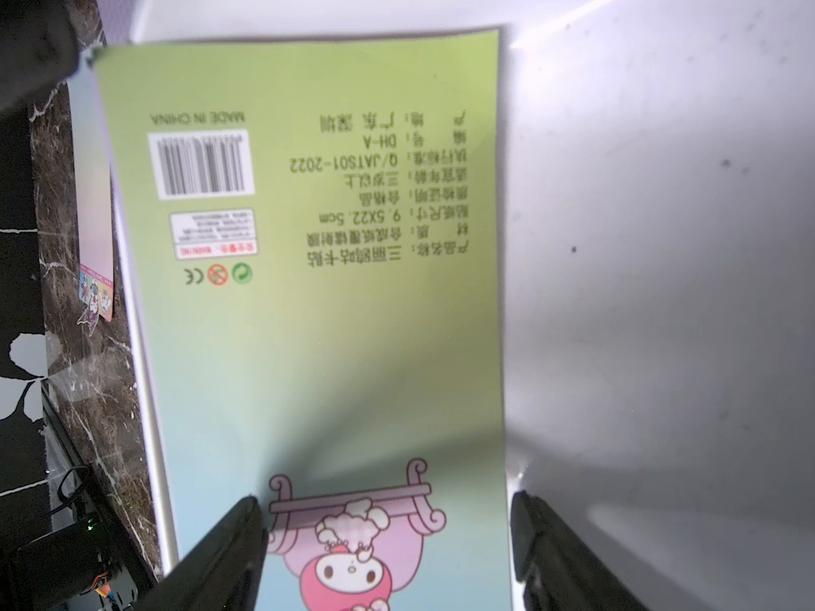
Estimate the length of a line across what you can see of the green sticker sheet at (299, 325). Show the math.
Actual size ≈ 9.2 cm
Edge pixels: (141, 329), (498, 321)
Apparent size = √((498 - 141)² + (329 - 321)²) = 357 px
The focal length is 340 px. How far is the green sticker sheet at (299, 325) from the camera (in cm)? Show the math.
Distance from the camera = focal length × actual size / apparent size = 340 × 9.2 / 357 = 8.8 cm
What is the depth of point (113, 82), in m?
0.076
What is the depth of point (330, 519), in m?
0.093
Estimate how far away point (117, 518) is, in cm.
36.1
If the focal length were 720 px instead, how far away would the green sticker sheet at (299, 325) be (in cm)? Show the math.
Distance from the camera = focal length × actual size / apparent size = 720 × 9.2 / 357 = 18.6 cm
